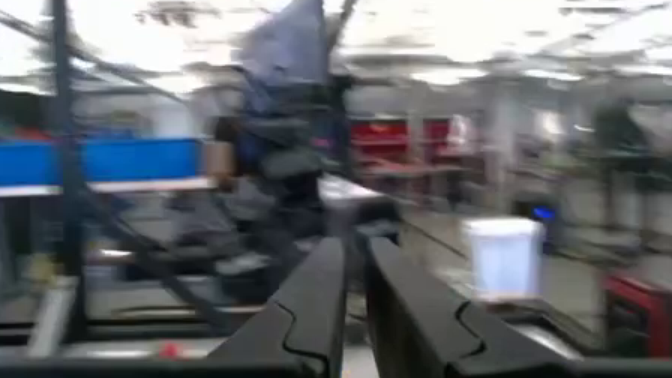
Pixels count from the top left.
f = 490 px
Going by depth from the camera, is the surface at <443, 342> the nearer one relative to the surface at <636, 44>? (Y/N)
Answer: Y
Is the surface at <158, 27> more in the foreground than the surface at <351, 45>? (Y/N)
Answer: Y
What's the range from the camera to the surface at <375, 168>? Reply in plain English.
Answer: Estimated at 492 cm.
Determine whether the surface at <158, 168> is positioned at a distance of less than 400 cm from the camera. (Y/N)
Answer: Y
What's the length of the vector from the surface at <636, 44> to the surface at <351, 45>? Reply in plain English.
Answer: I get 253 cm.
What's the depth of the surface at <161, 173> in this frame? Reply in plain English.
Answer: The surface at <161, 173> sits about 265 cm away.
